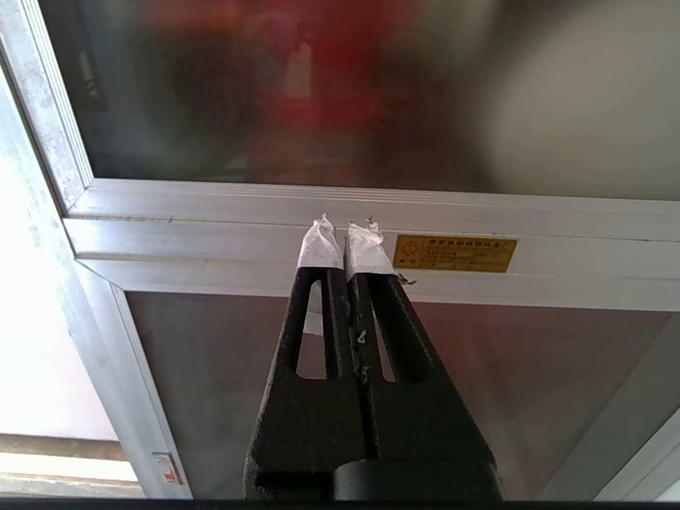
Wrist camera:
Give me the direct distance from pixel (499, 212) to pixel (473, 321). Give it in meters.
0.104 m.
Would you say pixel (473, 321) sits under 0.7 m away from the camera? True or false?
True.
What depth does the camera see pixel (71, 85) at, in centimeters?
27.2 cm.
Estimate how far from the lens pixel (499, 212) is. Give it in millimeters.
316 mm.
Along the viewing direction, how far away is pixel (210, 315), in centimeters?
37.8 cm.
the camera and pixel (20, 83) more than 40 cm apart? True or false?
False.
